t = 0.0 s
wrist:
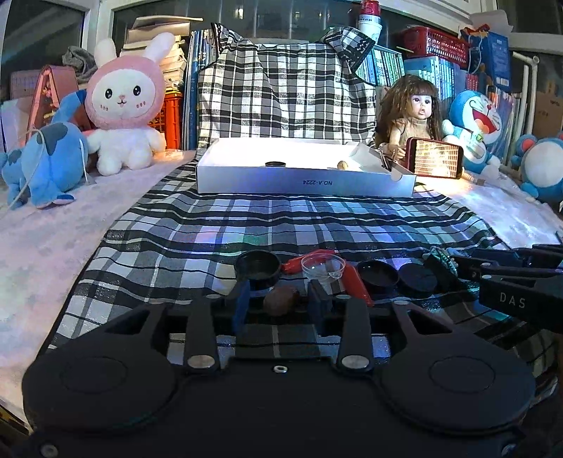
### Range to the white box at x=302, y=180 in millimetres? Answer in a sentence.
From the lens, the white box at x=302, y=180 is about 322 millimeters away.

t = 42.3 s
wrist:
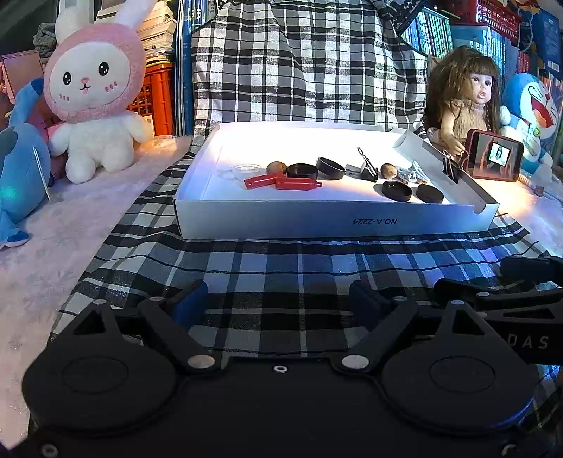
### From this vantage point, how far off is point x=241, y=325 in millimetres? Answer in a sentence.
By my estimate, point x=241, y=325 is 140 millimeters from the camera.

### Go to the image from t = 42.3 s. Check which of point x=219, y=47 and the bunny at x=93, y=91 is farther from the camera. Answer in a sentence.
In terms of distance to the camera, between point x=219, y=47 and the bunny at x=93, y=91 the larger belongs to point x=219, y=47.

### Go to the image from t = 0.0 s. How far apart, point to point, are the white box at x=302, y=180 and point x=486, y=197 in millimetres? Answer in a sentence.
The real-world distance between the white box at x=302, y=180 and point x=486, y=197 is approximately 379 millimeters.

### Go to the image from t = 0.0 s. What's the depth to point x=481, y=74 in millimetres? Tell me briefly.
Point x=481, y=74 is at a depth of 558 millimeters.

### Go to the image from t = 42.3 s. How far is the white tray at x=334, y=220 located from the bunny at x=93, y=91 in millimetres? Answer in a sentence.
The vector from the white tray at x=334, y=220 to the bunny at x=93, y=91 has a length of 339 millimeters.

